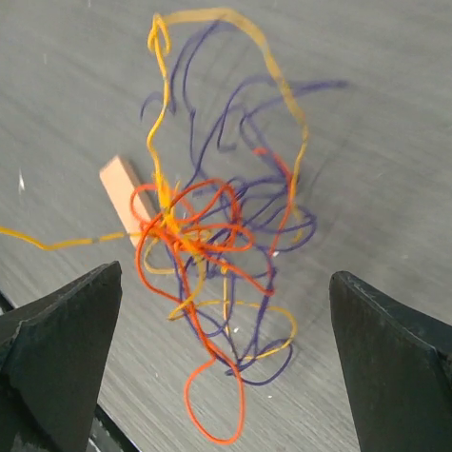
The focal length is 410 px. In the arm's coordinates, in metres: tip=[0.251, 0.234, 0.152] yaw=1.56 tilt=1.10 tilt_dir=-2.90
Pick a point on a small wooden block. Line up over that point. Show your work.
Small wooden block: pixel (118, 175)
Going straight down, the gripper lands at: (319, 285)
Offset right in the image ~ -0.157 m
Offset up in the image ~ 0.090 m
Image right, in the arm's axes = (cos(yaw), sin(yaw)) = (cos(1.56), sin(1.56)) = (0.011, 1.000)
Image up, in the arm's axes = (-sin(yaw), cos(yaw)) = (-1.000, 0.011)
Move = offset right * image right + offset up * image up = -0.157 * (0.011, 1.000) + 0.090 * (-1.000, 0.011) = (-0.092, -0.156) m
New position = tip + move = (0.251, 0.234) + (-0.092, -0.156) = (0.159, 0.078) m
Distance to move = sqrt((-0.092)**2 + (-0.156)**2) = 0.181 m
Lined up before the move (within 0.02 m)? 0.181 >= 0.02, so no
